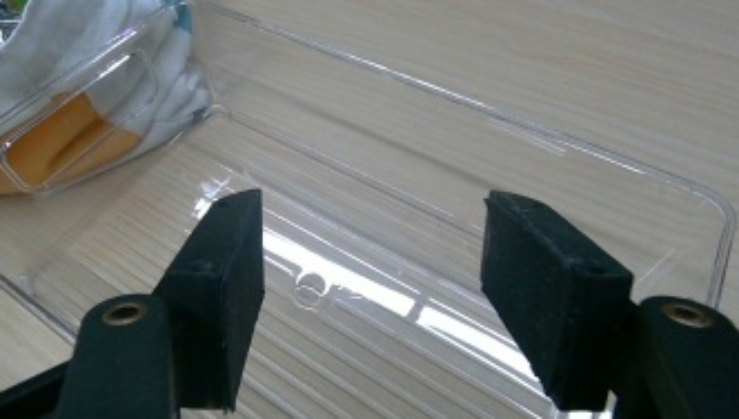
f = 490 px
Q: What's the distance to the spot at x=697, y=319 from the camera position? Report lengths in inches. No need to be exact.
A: 3 inches from the camera.
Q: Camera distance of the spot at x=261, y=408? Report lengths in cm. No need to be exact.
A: Somewhere near 20 centimetres.
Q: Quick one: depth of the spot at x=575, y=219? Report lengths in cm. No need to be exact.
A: Somewhere near 26 centimetres.
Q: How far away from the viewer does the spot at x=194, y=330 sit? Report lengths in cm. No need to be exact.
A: About 7 centimetres from the camera.
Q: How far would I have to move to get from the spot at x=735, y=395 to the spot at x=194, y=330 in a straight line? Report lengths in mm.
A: Estimated: 68 millimetres.
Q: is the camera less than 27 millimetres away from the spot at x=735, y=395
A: No
